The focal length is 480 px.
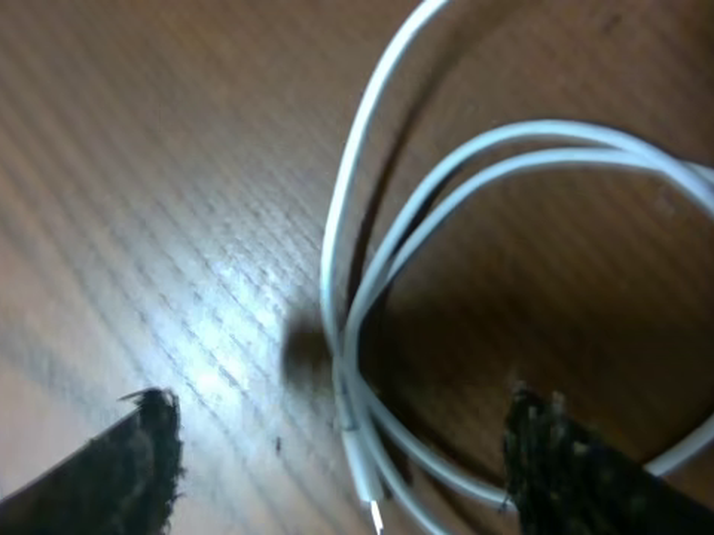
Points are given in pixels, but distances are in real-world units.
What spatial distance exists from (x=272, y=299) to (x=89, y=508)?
67 millimetres

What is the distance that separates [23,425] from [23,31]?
0.378 ft

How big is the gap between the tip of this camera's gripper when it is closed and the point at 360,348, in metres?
0.029

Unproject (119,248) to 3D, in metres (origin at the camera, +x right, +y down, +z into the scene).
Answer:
(-0.065, -0.005, 0.129)

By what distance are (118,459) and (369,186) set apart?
76mm

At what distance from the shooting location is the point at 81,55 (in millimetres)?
124

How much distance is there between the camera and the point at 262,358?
0.407ft

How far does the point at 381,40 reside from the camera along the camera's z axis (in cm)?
11.0

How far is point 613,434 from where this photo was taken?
110mm

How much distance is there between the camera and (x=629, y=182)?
104 millimetres

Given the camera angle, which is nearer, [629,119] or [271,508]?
[629,119]

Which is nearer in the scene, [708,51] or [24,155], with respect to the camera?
[708,51]

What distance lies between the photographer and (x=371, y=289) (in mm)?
116

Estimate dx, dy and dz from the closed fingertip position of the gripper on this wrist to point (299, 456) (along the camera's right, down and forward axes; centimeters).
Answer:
(-1.0, 1.5, 3.1)

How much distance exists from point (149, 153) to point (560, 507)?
119 millimetres

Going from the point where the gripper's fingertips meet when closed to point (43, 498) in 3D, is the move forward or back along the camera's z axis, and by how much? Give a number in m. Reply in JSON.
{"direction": "back", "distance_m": 0.038}

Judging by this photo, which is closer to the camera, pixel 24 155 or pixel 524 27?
pixel 524 27

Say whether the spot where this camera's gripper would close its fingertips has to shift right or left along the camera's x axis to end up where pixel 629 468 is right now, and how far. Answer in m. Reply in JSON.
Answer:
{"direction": "right", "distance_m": 0.042}

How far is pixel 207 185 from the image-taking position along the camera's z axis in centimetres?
12.2

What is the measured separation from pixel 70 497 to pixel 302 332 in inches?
2.70

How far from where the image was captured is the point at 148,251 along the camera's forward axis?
12.7 cm

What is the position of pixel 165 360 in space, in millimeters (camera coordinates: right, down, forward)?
(-53, 26, 130)

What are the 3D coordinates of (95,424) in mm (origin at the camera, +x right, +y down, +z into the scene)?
(-76, 46, 137)

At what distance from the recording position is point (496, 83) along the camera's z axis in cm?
10.6
